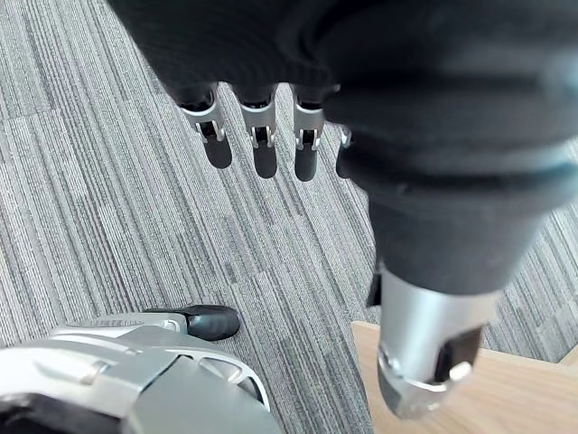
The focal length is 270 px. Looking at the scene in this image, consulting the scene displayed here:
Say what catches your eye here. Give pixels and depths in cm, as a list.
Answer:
- light wood panel [470, 397]: 32.0 cm

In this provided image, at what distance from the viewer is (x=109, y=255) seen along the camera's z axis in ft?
1.684

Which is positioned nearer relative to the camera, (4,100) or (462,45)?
(462,45)

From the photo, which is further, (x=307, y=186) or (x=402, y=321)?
(x=307, y=186)

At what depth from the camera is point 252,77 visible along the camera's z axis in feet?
0.229

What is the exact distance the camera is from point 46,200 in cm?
49.6

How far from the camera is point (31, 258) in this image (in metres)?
0.471

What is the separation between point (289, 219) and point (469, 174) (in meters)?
0.608

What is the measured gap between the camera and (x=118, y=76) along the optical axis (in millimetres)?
586

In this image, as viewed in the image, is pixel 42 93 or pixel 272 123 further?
pixel 42 93

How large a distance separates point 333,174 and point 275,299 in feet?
1.148

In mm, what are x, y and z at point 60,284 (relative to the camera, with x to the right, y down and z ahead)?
(-413, 104, 478)

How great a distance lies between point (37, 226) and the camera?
1.586 feet

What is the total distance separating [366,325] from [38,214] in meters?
0.634

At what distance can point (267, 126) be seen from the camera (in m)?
0.153

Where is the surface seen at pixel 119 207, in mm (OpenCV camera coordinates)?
(-346, -33, 534)

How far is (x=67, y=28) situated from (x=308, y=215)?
25.66 inches

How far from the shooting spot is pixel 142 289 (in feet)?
1.709
